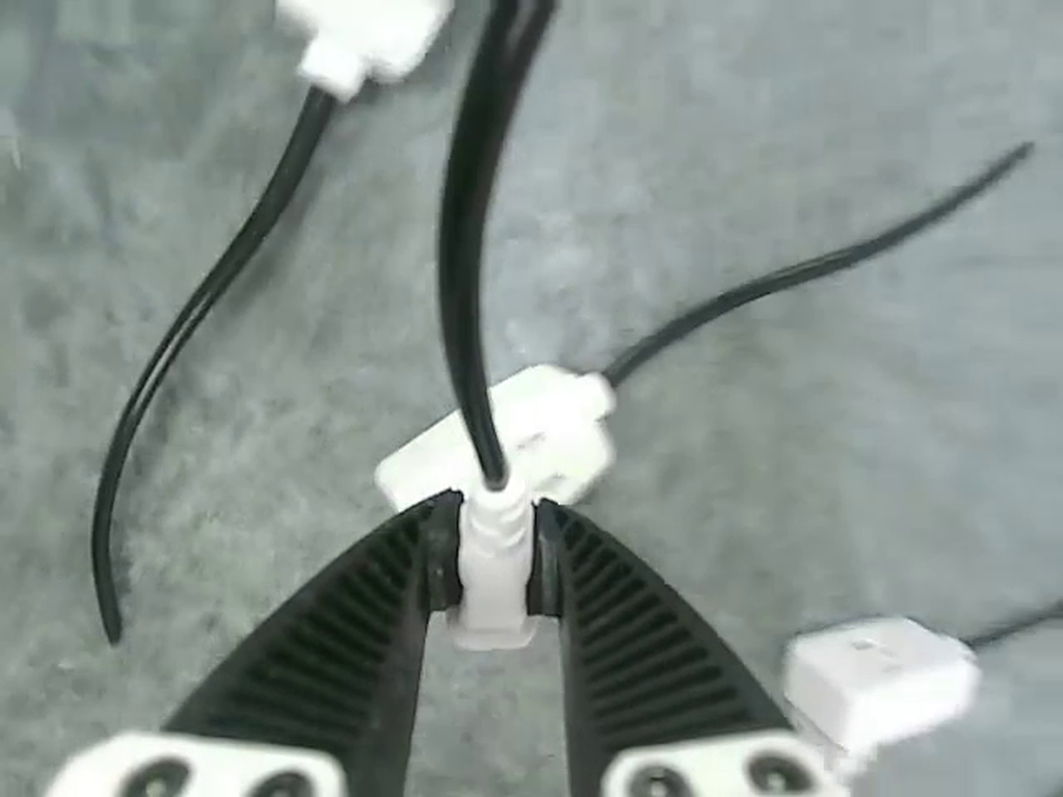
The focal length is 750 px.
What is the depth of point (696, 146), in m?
0.191
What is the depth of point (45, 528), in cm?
15.8
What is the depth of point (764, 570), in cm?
22.2
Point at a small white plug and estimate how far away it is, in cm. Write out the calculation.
Pixel: (495, 527)
Opposite edges: (490, 490), (492, 648)
Apparent size = √((492 - 490)² + (648 - 490)²) = 158 px
Physical size ≈ 2.6 cm
Distance from the camera = focal length × physical size / apparent size = 750 × 2.6 / 158 = 12.3 cm
